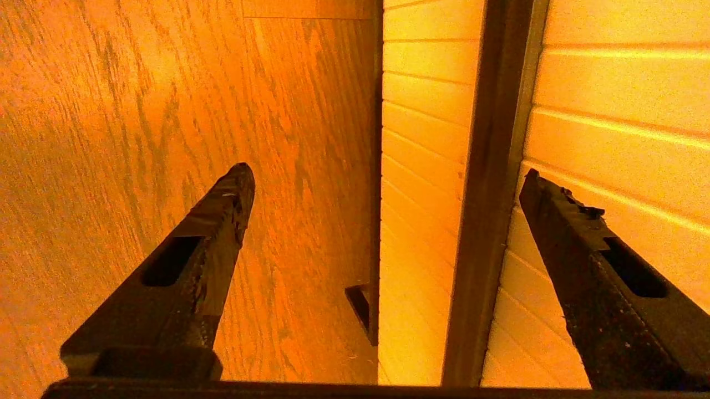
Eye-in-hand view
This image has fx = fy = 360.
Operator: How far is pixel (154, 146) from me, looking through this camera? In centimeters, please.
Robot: about 35.5 centimeters
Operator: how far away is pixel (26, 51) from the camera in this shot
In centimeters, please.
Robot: about 29.7 centimeters
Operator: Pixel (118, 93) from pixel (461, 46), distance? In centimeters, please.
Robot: about 31.6 centimeters
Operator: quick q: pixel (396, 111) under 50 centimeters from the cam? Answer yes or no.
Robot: yes
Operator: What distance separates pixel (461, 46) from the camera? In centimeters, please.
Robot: about 17.1 centimeters
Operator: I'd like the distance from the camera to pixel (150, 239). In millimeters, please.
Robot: about 383 millimeters
